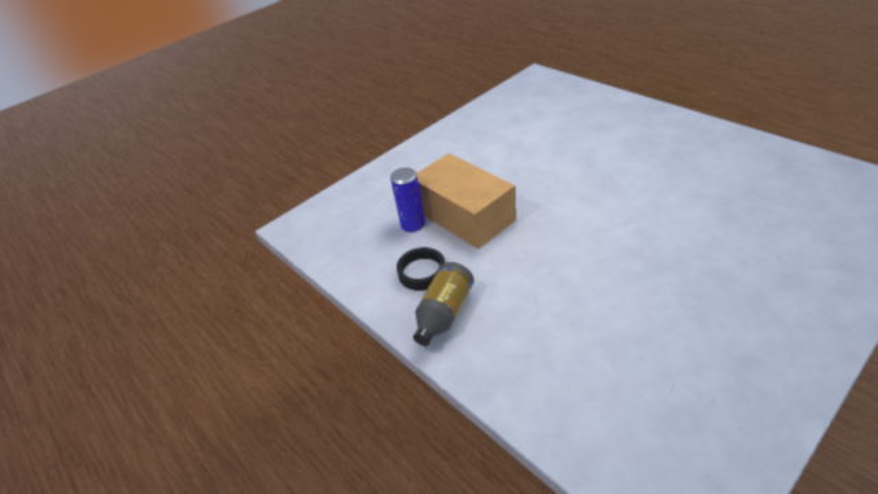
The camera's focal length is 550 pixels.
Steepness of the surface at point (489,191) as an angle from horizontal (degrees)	0
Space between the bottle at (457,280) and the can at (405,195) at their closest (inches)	6
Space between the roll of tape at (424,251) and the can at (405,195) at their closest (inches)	3
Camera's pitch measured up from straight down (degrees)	48
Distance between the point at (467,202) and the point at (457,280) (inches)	7
